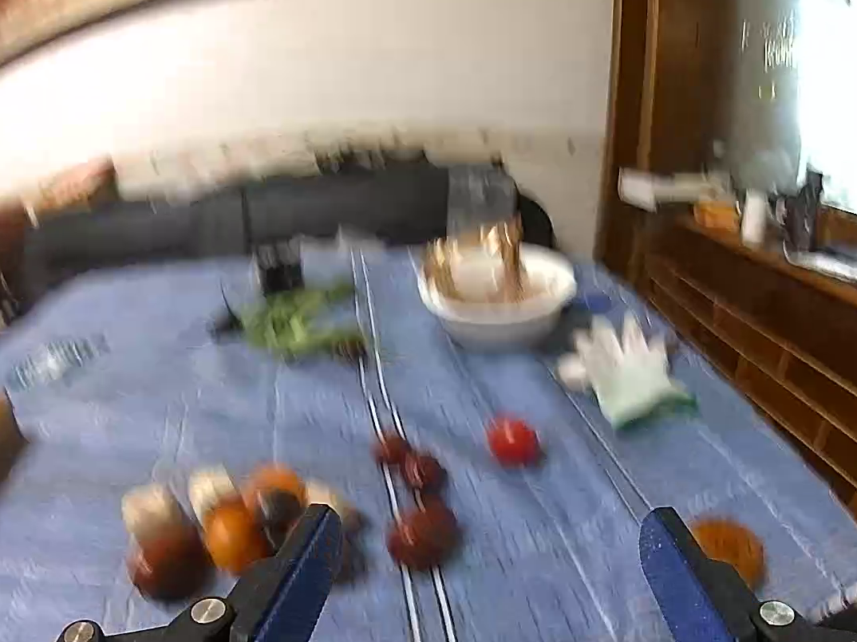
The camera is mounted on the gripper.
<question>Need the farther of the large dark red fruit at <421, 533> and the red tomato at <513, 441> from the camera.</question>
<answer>The red tomato.</answer>
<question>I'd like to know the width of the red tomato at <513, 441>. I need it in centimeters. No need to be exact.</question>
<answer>3 centimeters.</answer>
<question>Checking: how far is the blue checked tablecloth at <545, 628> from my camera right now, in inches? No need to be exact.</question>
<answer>8 inches.</answer>
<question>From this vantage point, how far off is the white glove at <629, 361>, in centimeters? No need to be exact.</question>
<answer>40 centimeters.</answer>
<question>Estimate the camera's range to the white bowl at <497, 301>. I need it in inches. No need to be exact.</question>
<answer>18 inches.</answer>
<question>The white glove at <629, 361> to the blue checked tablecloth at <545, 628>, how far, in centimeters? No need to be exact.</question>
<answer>26 centimeters.</answer>
